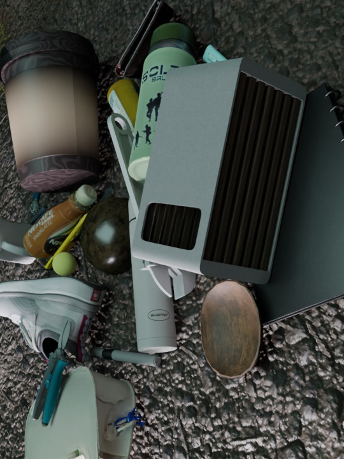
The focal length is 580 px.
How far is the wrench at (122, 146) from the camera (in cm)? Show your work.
Opposite edges: (107, 121), (184, 296)
Physical size parallel to the image plane ≈ 25.7 cm
Size in pixels = √((184 - 107)² + (296 - 121)²) = 191 px
Distance from the camera = focal length × physical size / size in pixels = 580 × 25.7 / 191 = 78.0 cm
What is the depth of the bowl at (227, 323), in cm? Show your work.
Opposite edges: (225, 280), (234, 378)
Physical size parallel to the image plane ≈ 11.6 cm
Size in pixels = √((234 - 225)² + (378 - 280)²) = 98 px
Distance from the camera = focal length × physical size / size in pixels = 580 × 11.6 / 98 = 68.7 cm
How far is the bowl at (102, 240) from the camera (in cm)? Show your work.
Opposite edges: (109, 197), (113, 275)
Physical size parallel to the image plane ≈ 11.9 cm
Size in pixels = √((113 - 109)² + (275 - 197)²) = 78 px
Distance from the camera = focal length × physical size / size in pixels = 580 × 11.9 / 78 = 88.5 cm
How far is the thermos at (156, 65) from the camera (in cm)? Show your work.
Opposite edges: (180, 23), (133, 179)
Physical size parallel to the image plane ≈ 22.2 cm
Size in pixels = √((180 - 133)² + (179 - 23)²) = 163 px
Distance from the camera = focal length × physical size / size in pixels = 580 × 22.2 / 163 = 79.0 cm
